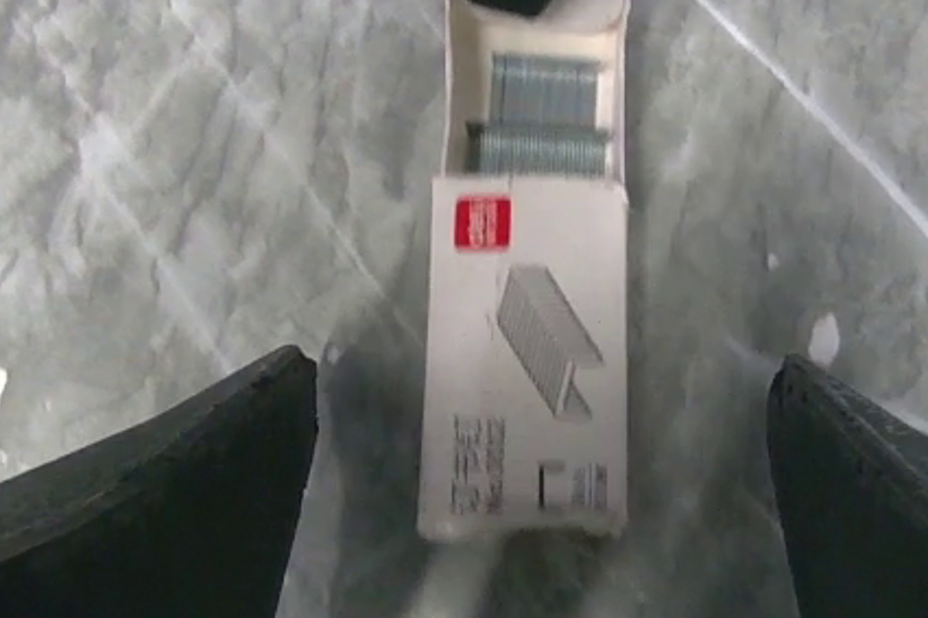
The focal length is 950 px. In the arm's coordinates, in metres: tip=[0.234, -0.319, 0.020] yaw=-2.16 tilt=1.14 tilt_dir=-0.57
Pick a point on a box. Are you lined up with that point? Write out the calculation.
Box: pixel (525, 291)
Spot straight below the gripper: (539, 369)
Offset right in the image: about -0.001 m
Offset up in the image: about 0.011 m
Image right, in the arm's axes = (cos(yaw), sin(yaw)) = (cos(-2.16), sin(-2.16)) = (-0.556, -0.831)
Image up, in the arm's axes = (-sin(yaw), cos(yaw)) = (0.831, -0.556)
Move = offset right * image right + offset up * image up = -0.001 * (-0.556, -0.831) + 0.011 * (0.831, -0.556) = (0.010, -0.005) m
New position = tip + move = (0.234, -0.319) + (0.010, -0.005) = (0.244, -0.324) m
Distance to move = sqrt(0.010^2 + (-0.005)^2) = 0.011 m
Lined up (within 0.02 m)? 0.011 < 0.02, so yes
